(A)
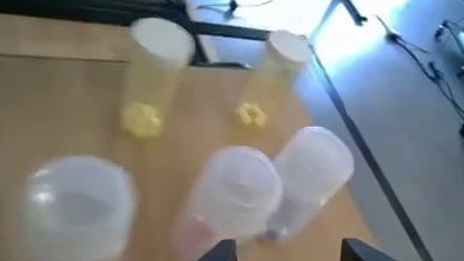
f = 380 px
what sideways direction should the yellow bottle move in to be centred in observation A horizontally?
Right.
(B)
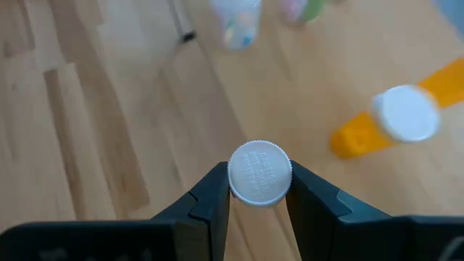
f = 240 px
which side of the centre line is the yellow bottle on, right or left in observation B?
Right.
